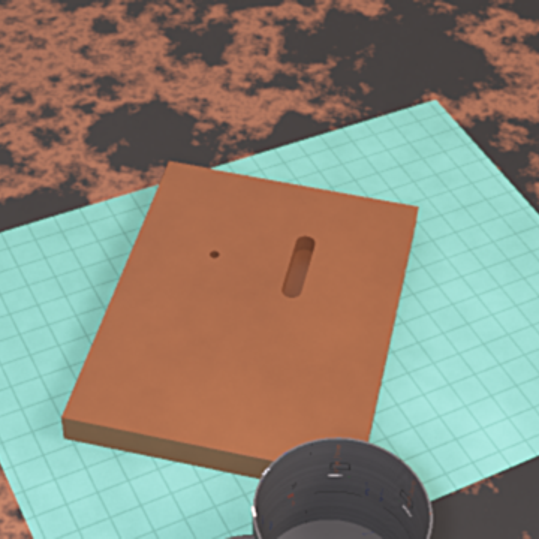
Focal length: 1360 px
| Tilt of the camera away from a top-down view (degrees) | 44 |
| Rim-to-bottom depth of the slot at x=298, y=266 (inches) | 0.5 |
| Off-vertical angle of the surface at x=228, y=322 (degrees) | 90 |
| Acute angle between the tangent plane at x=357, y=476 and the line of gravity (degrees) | 2 |
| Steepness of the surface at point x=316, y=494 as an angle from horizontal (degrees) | 88 |
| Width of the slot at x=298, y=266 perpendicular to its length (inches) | 0.5 |
